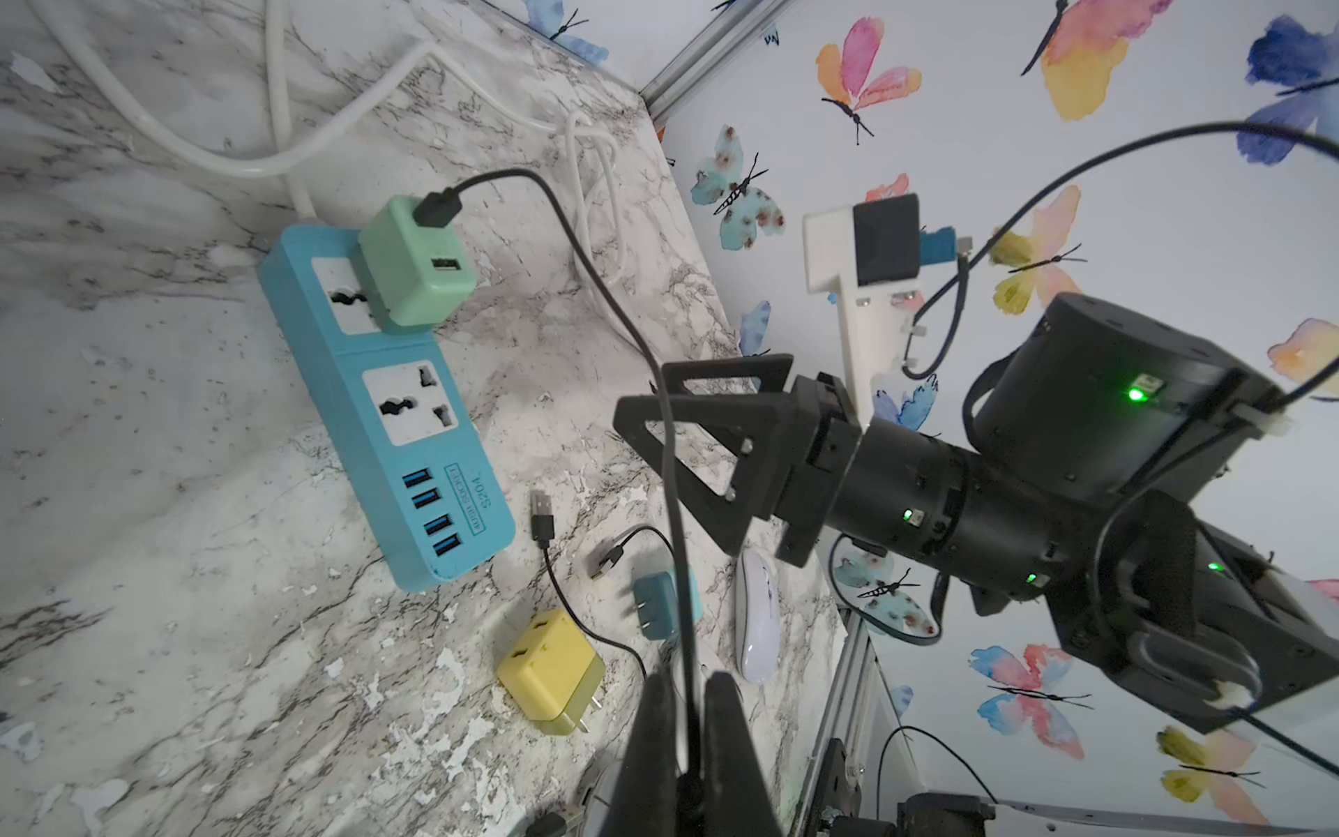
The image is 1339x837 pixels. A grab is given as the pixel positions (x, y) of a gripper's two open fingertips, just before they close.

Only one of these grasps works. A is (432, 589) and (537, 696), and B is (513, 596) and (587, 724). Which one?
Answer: B

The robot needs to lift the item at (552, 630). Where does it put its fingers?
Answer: [[495, 621], [589, 713]]

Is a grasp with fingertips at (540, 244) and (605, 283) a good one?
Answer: No

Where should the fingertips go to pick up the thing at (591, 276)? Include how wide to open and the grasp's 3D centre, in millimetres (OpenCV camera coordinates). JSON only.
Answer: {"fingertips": [[559, 195], [605, 216]], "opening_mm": 57, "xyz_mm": [-82, -182, 415]}

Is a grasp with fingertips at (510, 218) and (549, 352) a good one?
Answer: No

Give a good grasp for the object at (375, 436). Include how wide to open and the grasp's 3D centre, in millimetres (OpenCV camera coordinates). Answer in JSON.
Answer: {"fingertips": [[351, 164], [457, 357]], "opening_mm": 82, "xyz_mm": [-115, -65, 200]}

